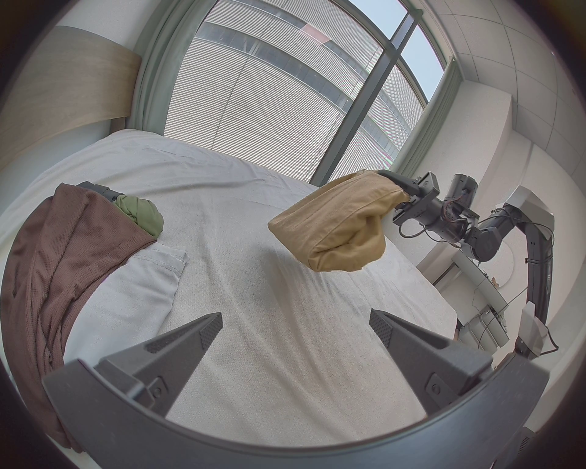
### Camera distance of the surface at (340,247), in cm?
It's roughly 19.8 cm from the lens.

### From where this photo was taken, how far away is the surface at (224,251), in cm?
It's about 31.9 cm away.

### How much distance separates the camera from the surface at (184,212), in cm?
The camera is 34.0 cm from the surface at (184,212).

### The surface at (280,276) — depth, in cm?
34.3 cm from the camera.

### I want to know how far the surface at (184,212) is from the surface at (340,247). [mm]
It comes to 364 mm.

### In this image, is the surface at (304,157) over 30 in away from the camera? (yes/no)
Yes.

